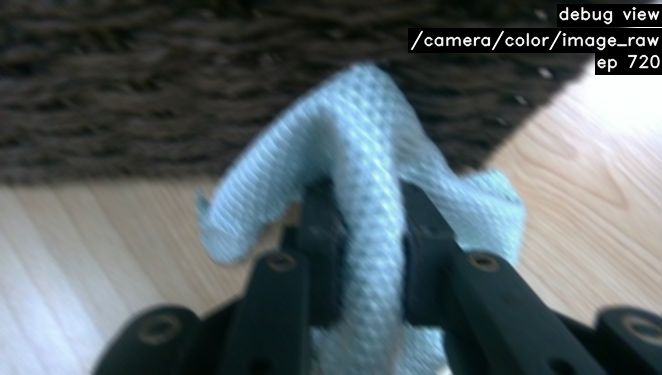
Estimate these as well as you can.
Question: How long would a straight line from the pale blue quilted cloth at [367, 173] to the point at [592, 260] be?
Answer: 10.5 cm.

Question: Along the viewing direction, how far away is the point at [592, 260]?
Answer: 12.3 cm.

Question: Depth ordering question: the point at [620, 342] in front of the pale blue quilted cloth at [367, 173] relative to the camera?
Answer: Yes.

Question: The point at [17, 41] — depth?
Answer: 6.7 cm.

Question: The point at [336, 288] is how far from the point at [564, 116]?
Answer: 12.8 cm.

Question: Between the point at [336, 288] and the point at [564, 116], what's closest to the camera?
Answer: The point at [336, 288].

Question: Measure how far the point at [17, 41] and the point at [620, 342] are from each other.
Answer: 12.0 cm.

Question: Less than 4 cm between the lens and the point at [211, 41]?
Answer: No.

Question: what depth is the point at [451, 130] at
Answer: 8.3 cm.

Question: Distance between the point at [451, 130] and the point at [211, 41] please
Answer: 5.8 cm.

